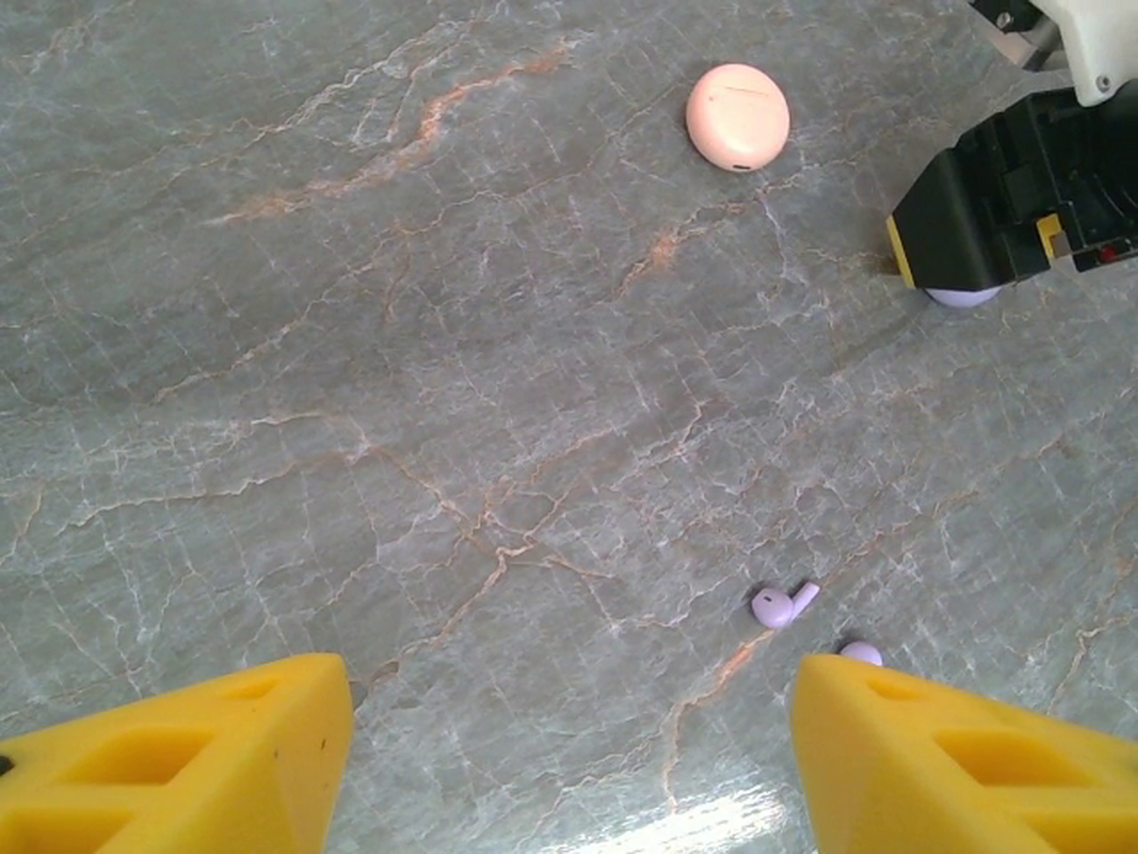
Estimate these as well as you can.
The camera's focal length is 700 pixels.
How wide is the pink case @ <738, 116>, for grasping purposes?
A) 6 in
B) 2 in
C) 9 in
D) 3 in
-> B
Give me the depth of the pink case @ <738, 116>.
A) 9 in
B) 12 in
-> B
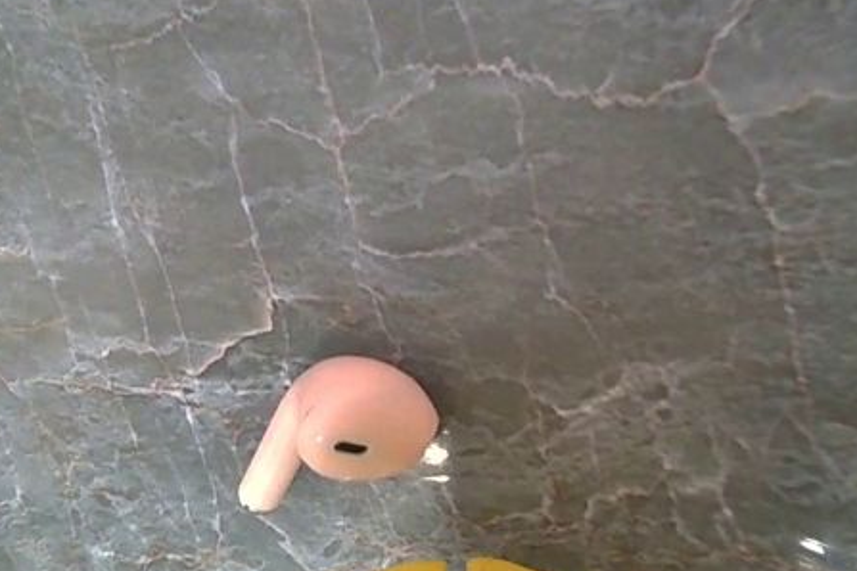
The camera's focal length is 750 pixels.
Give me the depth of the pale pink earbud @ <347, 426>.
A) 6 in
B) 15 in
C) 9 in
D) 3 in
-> D
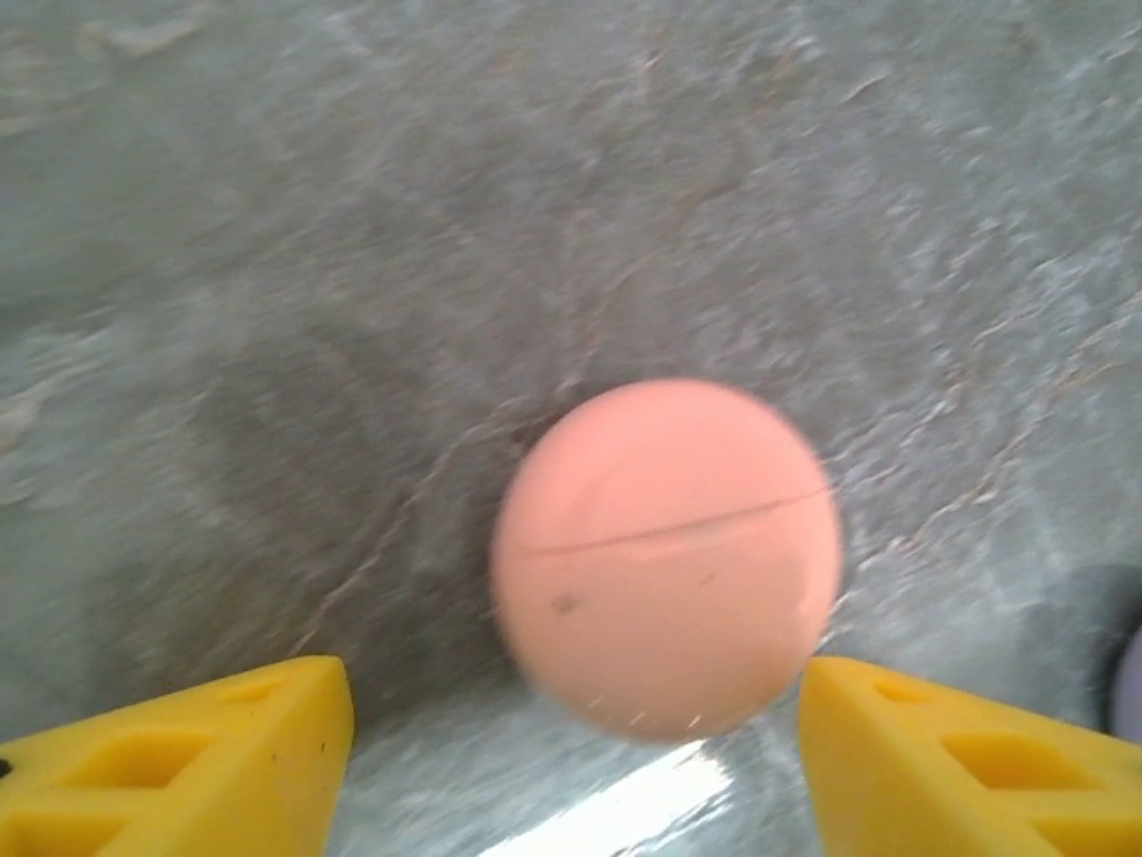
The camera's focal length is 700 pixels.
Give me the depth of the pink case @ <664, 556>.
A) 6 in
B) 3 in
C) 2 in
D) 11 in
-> B
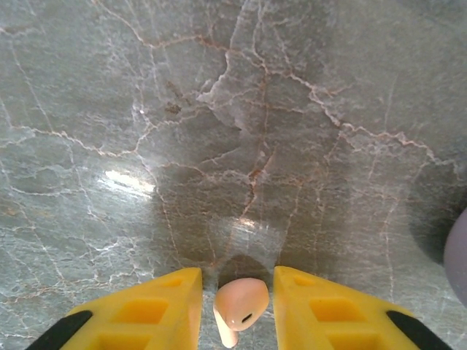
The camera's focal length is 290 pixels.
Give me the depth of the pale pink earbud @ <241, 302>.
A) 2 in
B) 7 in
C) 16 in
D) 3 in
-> D
